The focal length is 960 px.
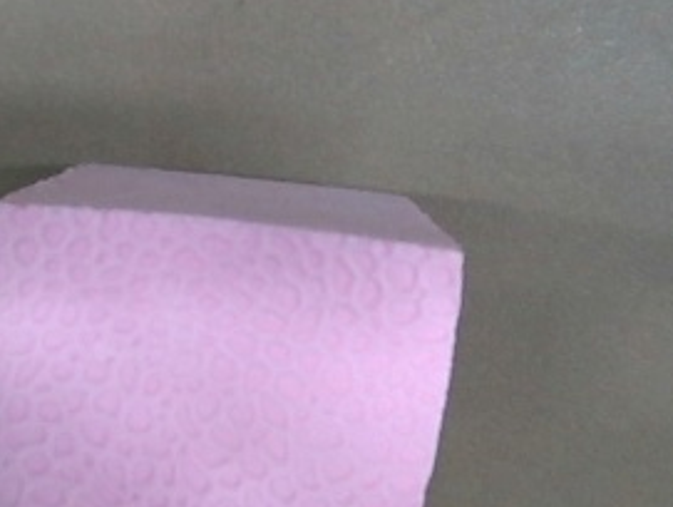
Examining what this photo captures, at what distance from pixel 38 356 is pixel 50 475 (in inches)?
0.60

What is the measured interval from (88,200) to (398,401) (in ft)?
0.15

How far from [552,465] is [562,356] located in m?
0.02

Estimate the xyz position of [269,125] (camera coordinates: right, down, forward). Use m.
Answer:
(-0.014, -0.026, 0.196)

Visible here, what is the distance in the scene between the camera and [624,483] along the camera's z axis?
215mm

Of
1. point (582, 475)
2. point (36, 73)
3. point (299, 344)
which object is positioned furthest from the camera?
point (582, 475)

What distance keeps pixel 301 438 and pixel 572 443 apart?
110mm

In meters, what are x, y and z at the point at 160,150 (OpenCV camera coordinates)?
(-0.037, -0.021, 0.196)

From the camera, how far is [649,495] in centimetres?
21.6

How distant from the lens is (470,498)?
215mm

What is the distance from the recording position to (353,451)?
0.394 ft

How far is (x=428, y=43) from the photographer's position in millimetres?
194

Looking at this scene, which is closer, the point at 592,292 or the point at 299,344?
the point at 299,344

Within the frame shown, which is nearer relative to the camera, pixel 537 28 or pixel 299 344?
pixel 299 344

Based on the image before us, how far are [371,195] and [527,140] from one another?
3.6 centimetres

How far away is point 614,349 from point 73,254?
132 millimetres

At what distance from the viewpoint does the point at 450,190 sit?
201mm

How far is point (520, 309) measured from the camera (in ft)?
0.68

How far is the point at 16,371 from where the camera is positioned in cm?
11.7

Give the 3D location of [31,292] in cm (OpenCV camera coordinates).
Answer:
(-3.7, 0.5, 11.5)

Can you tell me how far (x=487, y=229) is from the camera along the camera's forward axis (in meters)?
0.20

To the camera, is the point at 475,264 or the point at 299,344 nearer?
the point at 299,344

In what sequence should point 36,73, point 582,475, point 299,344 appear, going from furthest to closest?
point 582,475 > point 36,73 > point 299,344
